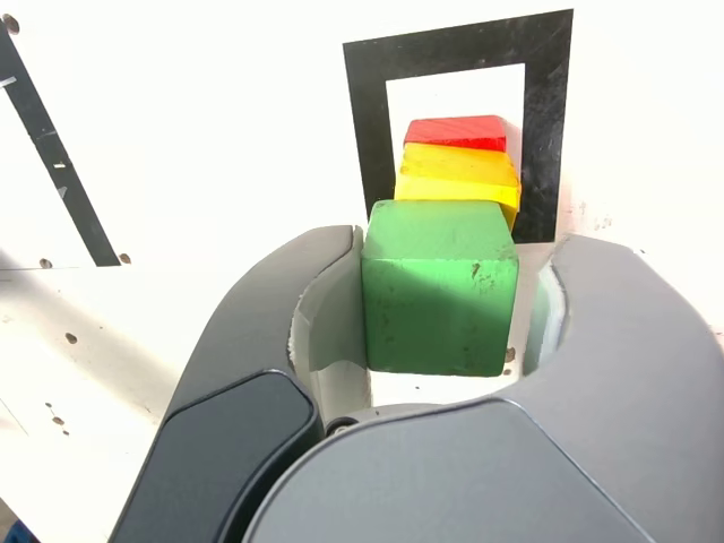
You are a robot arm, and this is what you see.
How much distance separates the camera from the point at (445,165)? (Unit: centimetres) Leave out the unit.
15.4
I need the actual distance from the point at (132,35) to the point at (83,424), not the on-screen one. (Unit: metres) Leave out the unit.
0.342
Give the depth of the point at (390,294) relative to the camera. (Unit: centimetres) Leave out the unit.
11.4
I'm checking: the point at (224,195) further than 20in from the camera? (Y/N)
N
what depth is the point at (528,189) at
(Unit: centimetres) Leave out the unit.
21.6
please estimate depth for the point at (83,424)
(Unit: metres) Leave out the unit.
0.395
